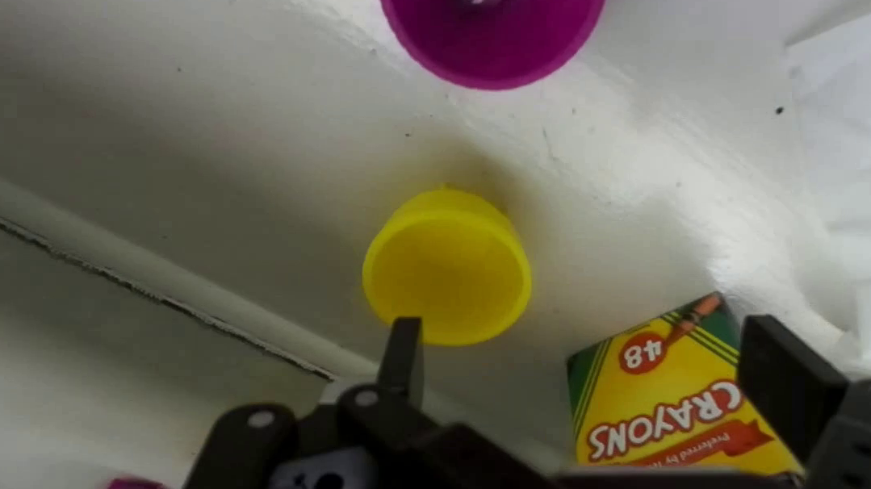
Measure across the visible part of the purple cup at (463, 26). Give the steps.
Real size ≈ 5.2 cm
Opposite edges: (391, 26), (594, 26)
Apparent size = 594 - 391 = 203 px
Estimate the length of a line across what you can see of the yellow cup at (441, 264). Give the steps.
Real size ≈ 5.5 cm
Opposite edges: (378, 233), (525, 305)
Apparent size = √((525 - 378)² + (305 - 233)²) = 164 px
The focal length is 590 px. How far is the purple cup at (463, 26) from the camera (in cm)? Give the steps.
Distance from the camera = focal length · real size / apparent size = 590 · 5.2 / 203 = 15.1 cm
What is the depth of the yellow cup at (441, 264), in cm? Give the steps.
Distance from the camera = focal length · real size / apparent size = 590 · 5.5 / 164 = 19.8 cm
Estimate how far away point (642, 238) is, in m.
0.23
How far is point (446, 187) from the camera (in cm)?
21.9
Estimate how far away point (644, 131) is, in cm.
20.2
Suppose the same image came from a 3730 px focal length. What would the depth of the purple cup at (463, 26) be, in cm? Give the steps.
Distance from the camera = focal length · real size / apparent size = 3730 · 5.2 / 203 = 95.5 cm
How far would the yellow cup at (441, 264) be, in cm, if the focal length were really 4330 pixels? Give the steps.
Distance from the camera = focal length · real size / apparent size = 4330 · 5.5 / 164 = 145.2 cm
